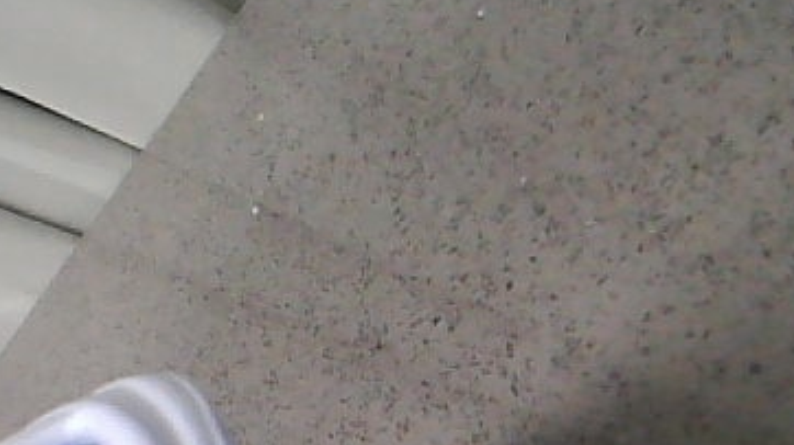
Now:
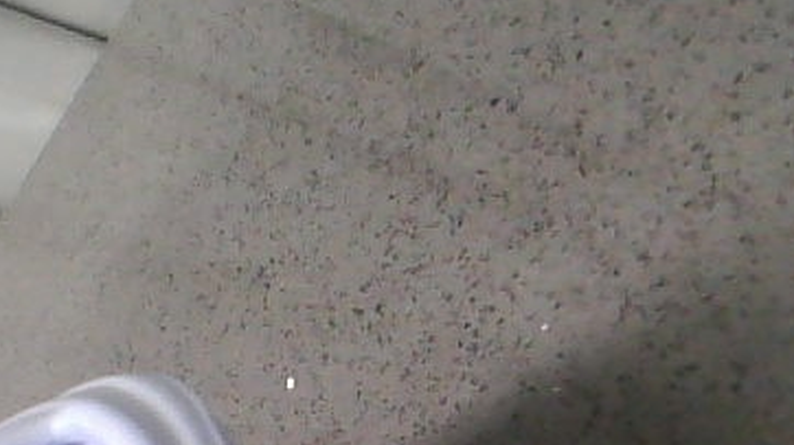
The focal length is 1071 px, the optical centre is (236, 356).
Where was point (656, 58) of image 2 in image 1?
[576, 293]
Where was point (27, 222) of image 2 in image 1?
out of view
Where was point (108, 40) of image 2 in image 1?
[83, 235]
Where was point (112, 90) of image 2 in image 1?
[86, 282]
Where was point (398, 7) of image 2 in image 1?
[350, 228]
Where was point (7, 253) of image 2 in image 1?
out of view
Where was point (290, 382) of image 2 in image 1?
out of view
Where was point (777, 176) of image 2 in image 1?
[683, 408]
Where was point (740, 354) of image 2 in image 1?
out of view
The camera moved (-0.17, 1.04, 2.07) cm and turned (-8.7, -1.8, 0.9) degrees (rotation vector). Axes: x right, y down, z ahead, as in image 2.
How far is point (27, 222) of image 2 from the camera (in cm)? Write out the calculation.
In image 1: out of view, so can't triangulate
Depth ≈ 68.1 cm
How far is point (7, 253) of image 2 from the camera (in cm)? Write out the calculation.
In image 1: out of view, so can't triangulate
Depth ≈ 70.4 cm
